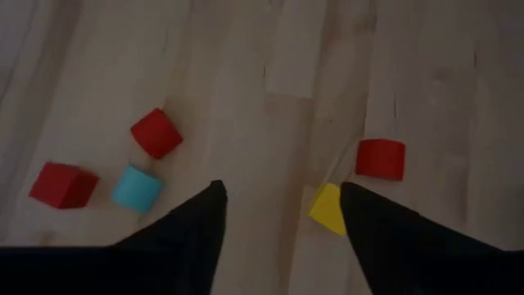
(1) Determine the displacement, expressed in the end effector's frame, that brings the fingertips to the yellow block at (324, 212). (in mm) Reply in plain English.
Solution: The fingertips will meet the yellow block at (324, 212) after a gripper-frame move of 35 millimetres right, 56 millimetres down and 74 millimetres forward.
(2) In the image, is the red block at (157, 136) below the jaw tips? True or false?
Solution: False.
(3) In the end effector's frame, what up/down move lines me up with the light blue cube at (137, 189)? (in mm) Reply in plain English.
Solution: For the arm to point straight at the light blue cube at (137, 189), its up/down shift in the tool frame is 50 millimetres down.
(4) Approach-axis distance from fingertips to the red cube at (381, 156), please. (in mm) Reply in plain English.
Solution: The fingertips would come level with the red cube at (381, 156) after a forward move of 104 millimetres.
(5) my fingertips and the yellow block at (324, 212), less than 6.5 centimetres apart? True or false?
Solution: False
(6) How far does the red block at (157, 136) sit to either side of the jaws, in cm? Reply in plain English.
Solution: Taken left-right from the claw, the red block at (157, 136) is located 10.1 centimetres left.
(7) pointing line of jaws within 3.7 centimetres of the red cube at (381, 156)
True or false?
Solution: False
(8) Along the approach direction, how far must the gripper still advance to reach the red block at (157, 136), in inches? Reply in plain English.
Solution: The forward distance from the fingertips along the tool axis to the red block at (157, 136) is 4.7 inches.
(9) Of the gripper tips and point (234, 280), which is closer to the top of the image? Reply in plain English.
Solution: The gripper tips are closer to the top edge than point (234, 280).
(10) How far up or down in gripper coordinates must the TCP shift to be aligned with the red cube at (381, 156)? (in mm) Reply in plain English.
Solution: The gripper's vertical error to the red cube at (381, 156), expressed in its own frame, is 22 millimetres down.
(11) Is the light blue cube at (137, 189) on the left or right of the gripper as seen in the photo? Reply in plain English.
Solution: Relative to my fingers, the light blue cube at (137, 189) is on my left.
